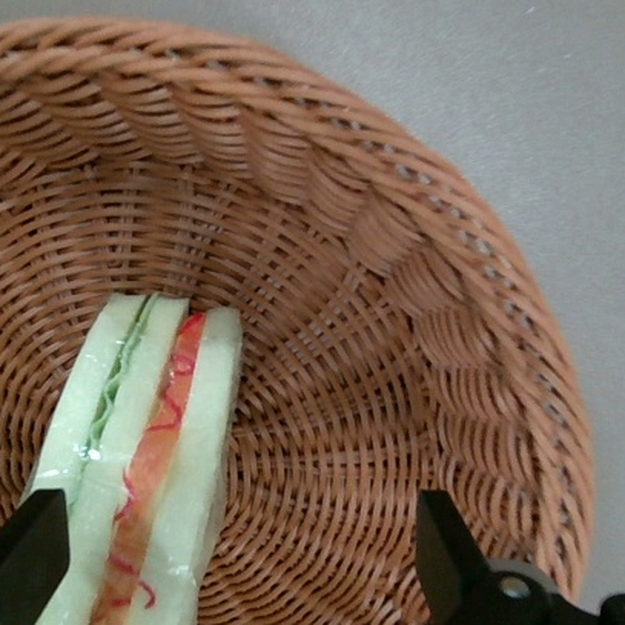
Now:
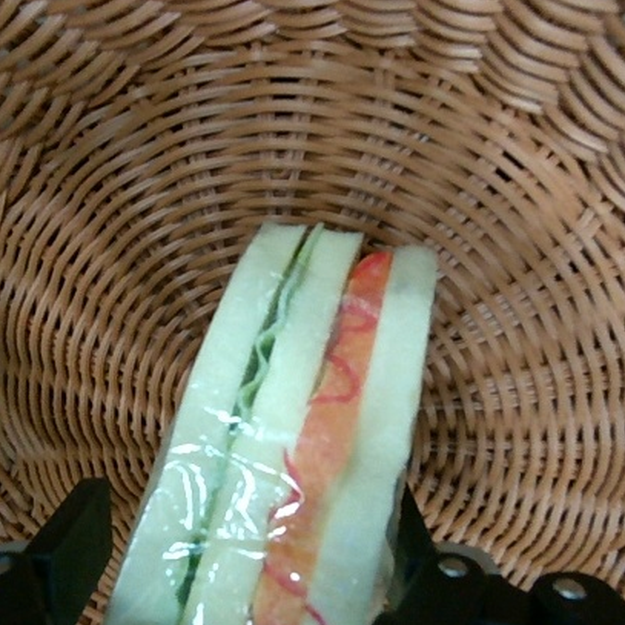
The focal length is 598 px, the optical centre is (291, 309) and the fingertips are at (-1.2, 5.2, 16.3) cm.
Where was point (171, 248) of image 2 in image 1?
[37, 325]
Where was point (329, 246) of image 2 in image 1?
[161, 311]
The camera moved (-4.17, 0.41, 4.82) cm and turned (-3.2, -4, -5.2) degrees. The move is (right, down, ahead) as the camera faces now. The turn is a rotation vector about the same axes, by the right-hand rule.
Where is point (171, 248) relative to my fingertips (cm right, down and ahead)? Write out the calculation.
In image 1: (37, 325)
Lens distortion: small
Corrected for the turn = (37, 325) rotated by (3.2, 4, 5.2) degrees = (86, 271)
Parallax in x = 86 - 171 = -85 px
Pixels from centre = 86 - 291 = -205 px
Depth = (focal length * move right - pixels from centre * move ahead) / parallax = (598 * (-4.17) - (-205) * 4.82) / (-85) = (-2493.66 - (-988.1)) / (-85) = -1505.56 / (-85) = 17.7 cm
Right of the camera = (x - centre x) * depth / focal length = (171 - 291) * 17.7 / 598 = -3.6 cm
Down from the camera = (y - centre y) * depth / focal length = (248 - 309) * 17.7 / 598 = -1.8 cm
Offset = (right, down, depth) - fingertips = (-3.6, -1.8, 17.7) - (-1.2, 5.2, 16.3) = (-2.4, -7.0, 1.4) cm
Between the fingers? no
